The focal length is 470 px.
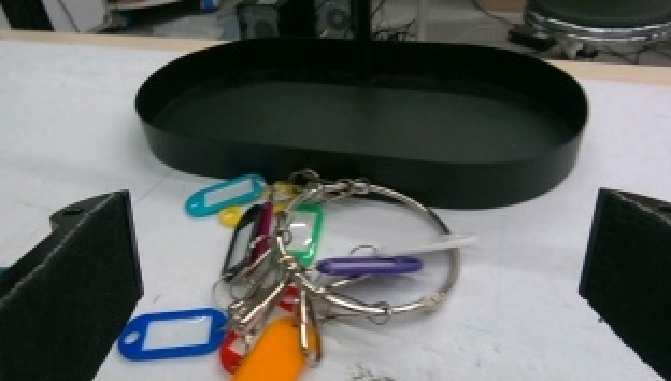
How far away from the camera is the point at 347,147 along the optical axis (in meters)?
0.306

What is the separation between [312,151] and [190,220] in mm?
79

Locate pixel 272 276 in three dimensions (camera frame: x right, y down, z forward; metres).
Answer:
(-0.028, 0.038, 0.206)

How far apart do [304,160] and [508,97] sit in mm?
172

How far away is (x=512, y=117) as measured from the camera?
323 mm

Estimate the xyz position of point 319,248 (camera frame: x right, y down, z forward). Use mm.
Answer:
(-8, 29, 237)

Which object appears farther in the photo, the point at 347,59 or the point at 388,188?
the point at 347,59

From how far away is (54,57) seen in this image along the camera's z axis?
482mm

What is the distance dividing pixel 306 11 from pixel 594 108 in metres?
1.698

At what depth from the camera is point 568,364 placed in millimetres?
182

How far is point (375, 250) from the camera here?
22.8 centimetres

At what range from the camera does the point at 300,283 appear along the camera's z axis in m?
0.194

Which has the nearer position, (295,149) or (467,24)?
(295,149)

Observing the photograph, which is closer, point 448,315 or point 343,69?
point 448,315

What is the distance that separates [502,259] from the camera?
226mm

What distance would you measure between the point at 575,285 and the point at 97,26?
106.36 inches

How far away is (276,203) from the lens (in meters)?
0.260

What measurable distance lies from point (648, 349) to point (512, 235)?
6.34 inches

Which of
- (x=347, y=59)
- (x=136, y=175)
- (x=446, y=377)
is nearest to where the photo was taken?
(x=446, y=377)

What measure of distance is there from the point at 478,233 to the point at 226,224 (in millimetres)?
132

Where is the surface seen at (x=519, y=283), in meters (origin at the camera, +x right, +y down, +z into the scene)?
(0.082, 0.042, 0.215)

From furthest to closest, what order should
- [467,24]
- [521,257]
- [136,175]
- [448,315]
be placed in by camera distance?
1. [467,24]
2. [136,175]
3. [521,257]
4. [448,315]

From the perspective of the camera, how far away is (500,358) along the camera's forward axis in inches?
7.28
